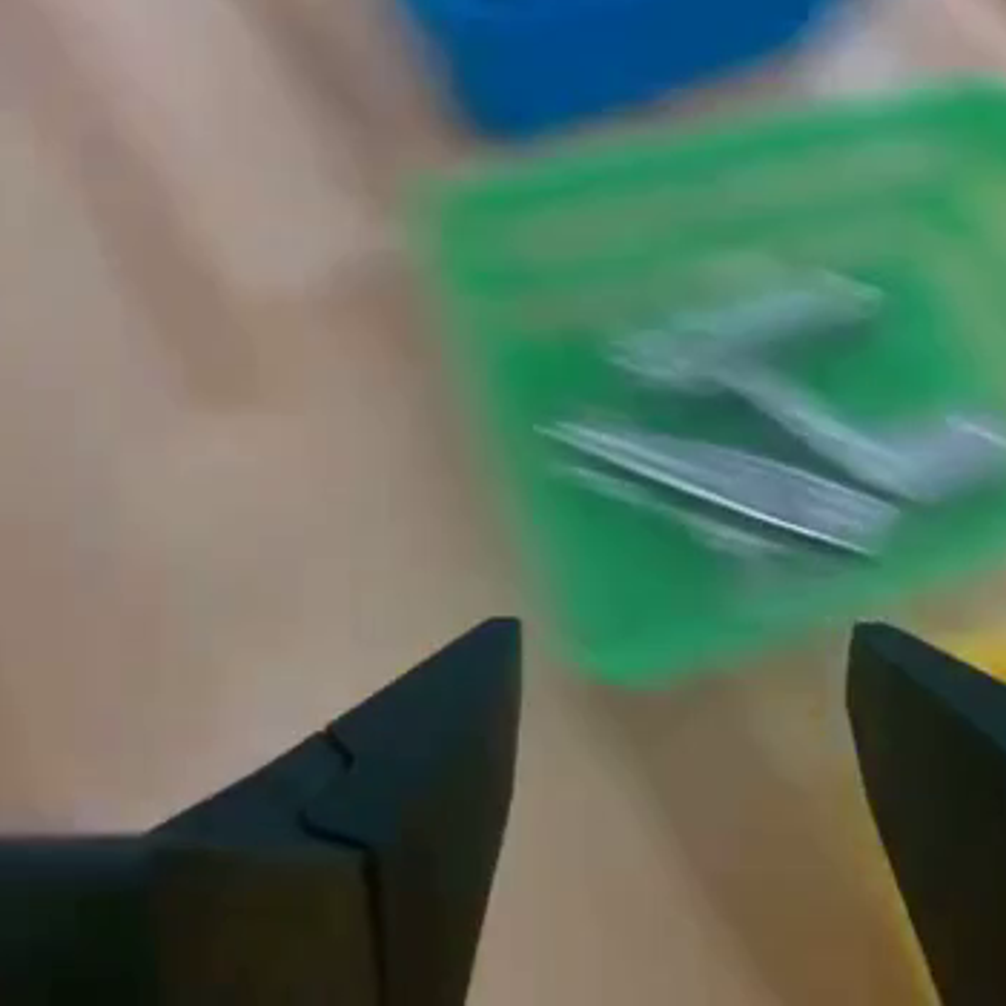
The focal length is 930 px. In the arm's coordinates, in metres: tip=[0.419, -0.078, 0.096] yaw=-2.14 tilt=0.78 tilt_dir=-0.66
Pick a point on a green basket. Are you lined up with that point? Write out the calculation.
Green basket: at (769, 431)
Spot straight below the gripper: (623, 773)
Offset right in the picture ≈ 0.034 m
Offset up in the picture ≈ 0.078 m
Picture right, in the arm's axes = (cos(yaw), sin(yaw)) = (cos(-2.14), sin(-2.14)) = (-0.539, -0.842)
Picture up, in the arm's axes = (-sin(yaw), cos(yaw)) = (0.842, -0.539)
Move = offset right × picture right + offset up × picture up = 0.034 × (-0.539, -0.842) + 0.078 × (0.842, -0.539) = (0.047, -0.071) m
Target = tip + move = (0.419, -0.078) + (0.047, -0.071) = (0.466, -0.149) m
Distance to move = √(0.047² + (-0.071)²) = 0.085 m
Lined up (within 0.02 m)? 0.085 ≥ 0.02, so no
